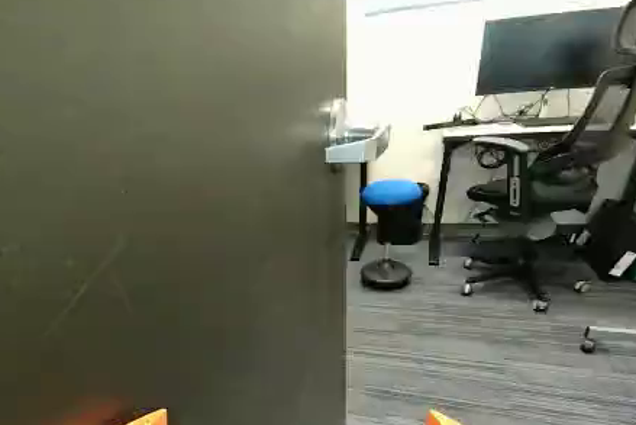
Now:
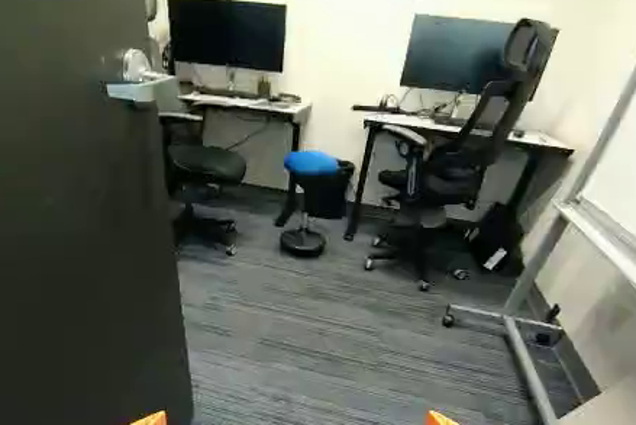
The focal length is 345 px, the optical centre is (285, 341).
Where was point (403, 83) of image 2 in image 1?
[479, 92]
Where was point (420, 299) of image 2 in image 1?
[541, 322]
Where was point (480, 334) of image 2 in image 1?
[634, 359]
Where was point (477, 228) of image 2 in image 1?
[586, 231]
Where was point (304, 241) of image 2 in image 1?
[389, 273]
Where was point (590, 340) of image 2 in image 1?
out of view
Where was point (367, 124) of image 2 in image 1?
[446, 141]
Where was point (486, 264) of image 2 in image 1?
[611, 272]
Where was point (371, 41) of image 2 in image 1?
[436, 58]
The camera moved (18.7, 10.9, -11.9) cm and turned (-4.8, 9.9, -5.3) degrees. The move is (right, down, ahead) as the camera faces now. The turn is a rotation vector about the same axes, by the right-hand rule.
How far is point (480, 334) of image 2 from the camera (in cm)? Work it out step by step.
Same point in image 1: (634, 359)
Lens distortion: too large to triangulate
Depth ≈ 180.9 cm
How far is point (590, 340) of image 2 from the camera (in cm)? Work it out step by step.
Same point in image 1: out of view, so can't triangulate
Depth ≈ 154.0 cm
